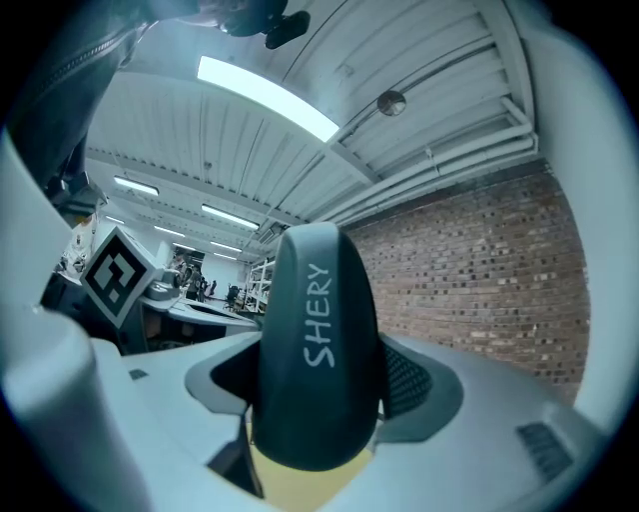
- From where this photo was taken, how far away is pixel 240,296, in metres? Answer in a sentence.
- Seen from the camera, pixel 240,296 lies at a depth of 4.68 metres.
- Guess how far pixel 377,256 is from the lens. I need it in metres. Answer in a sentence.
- The camera depth at pixel 377,256 is 1.81 metres.
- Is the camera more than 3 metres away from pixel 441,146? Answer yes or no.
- No
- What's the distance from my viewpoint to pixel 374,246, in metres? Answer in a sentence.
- Measured from the camera, pixel 374,246 is 1.88 metres away.
